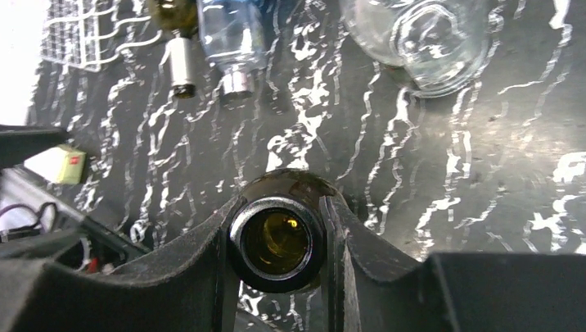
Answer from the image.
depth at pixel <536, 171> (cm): 29.8
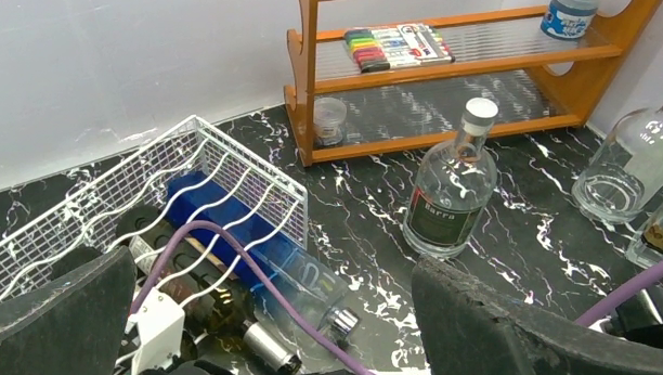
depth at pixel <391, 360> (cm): 56.8
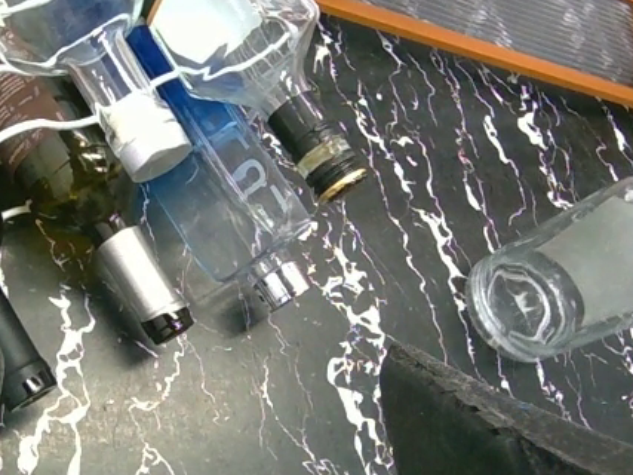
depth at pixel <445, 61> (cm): 67.1
